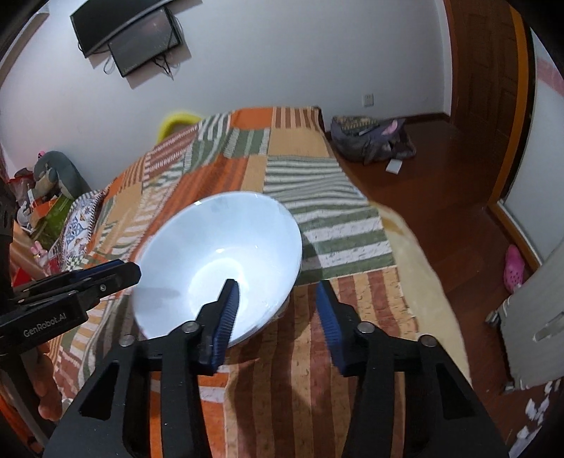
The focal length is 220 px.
(1) Estimate the distance between the camera and the white bowl @ column 218, row 260. I need it in mm. Answer in a sentence.
Solution: I'd estimate 225 mm.
(2) How far does the point at column 121, row 97 sit from the white bowl @ column 218, row 260 (mm)? Answer in a sentence.
Solution: The distance is about 1430 mm.
(3) Need the closer of the point at column 121, row 97 and the point at column 143, row 143 to the camera. Answer in a sentence.
Solution: I'd say the point at column 121, row 97.
(4) is the point at column 263, row 199 closer than 90 mm to the camera
Return a boolean.
Solution: false
(5) Next, the distance between the point at column 229, row 270 and the point at column 263, row 199. I need it in mm. Tell me briefly.
Solution: Best guess: 78 mm.
(6) Judging by depth only, is the point at column 190, row 121 nearer to the viewer than the point at column 229, row 270? Return a boolean.
Solution: false
